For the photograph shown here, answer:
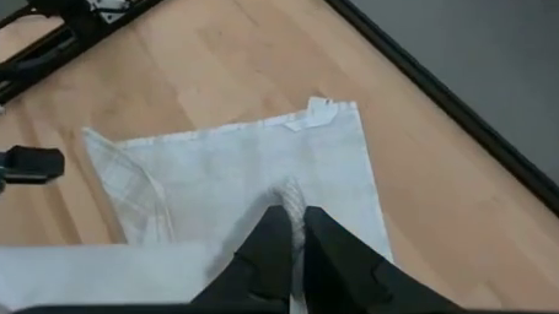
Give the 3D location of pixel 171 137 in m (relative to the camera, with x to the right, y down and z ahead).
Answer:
(-0.172, -0.030, 0.622)

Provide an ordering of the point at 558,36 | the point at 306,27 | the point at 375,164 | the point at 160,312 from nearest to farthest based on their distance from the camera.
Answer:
the point at 160,312, the point at 375,164, the point at 306,27, the point at 558,36

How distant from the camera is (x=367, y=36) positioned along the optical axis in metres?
0.64

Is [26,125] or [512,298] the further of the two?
[26,125]

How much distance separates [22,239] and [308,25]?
576mm

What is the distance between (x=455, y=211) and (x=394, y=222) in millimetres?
77

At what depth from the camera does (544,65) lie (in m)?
1.55

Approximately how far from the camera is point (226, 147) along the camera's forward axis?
606mm

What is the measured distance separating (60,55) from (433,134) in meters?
0.66

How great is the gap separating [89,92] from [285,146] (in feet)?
1.24

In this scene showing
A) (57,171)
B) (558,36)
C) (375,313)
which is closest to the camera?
(375,313)

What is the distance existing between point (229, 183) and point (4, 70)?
1.521 ft

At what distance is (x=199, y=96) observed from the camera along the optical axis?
2.142ft

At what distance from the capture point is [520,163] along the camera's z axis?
51.8 cm

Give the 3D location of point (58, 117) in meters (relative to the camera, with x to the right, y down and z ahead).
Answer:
(-0.391, -0.071, 0.681)

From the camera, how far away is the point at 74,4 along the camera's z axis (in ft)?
2.22

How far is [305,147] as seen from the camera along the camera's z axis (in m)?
0.59

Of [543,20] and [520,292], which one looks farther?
[543,20]

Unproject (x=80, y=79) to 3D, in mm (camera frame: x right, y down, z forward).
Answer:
(-366, -144, 709)

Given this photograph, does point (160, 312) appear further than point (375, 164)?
No

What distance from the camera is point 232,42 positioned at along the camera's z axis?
0.69 m

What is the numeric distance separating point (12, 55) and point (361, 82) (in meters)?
0.66

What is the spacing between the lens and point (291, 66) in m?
0.65
